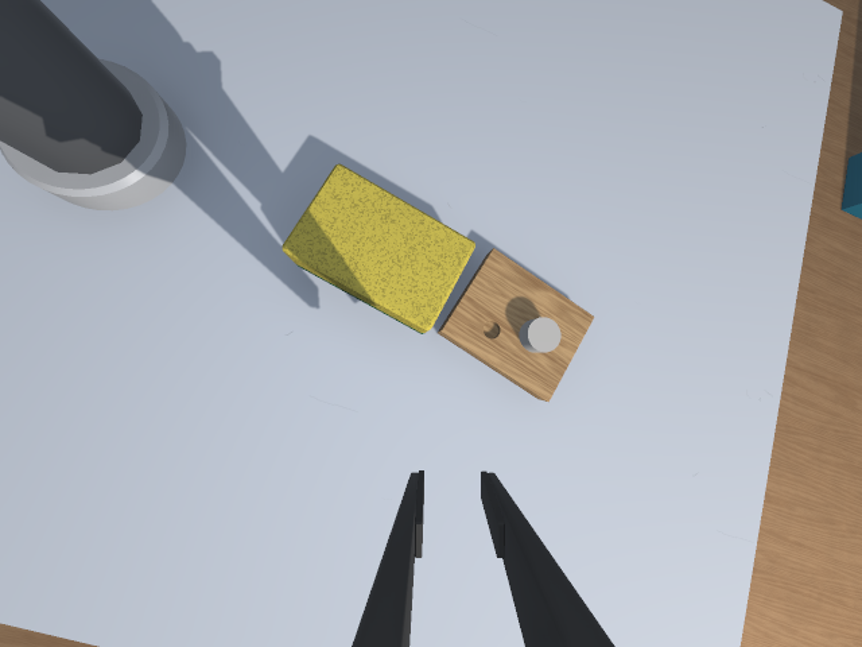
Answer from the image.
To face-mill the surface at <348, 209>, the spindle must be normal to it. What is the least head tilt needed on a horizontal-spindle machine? 90°
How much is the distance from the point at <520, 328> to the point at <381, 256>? 10.4 centimetres
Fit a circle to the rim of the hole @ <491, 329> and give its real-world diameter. 1.2 centimetres
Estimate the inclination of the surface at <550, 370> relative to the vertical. 90°
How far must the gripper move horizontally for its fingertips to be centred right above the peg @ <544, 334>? 9.9 centimetres
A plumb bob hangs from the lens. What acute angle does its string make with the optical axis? 10°
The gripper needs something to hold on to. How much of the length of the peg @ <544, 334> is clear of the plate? 1.3 centimetres
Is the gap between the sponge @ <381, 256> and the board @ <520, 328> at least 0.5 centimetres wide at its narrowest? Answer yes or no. Yes
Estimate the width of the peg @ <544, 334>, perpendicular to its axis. 2.3 centimetres
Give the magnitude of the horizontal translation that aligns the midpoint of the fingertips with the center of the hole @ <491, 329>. 8.3 centimetres
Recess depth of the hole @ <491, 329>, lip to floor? 0.4 centimetres
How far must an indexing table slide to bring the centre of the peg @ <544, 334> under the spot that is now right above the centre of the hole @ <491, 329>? 3.1 centimetres
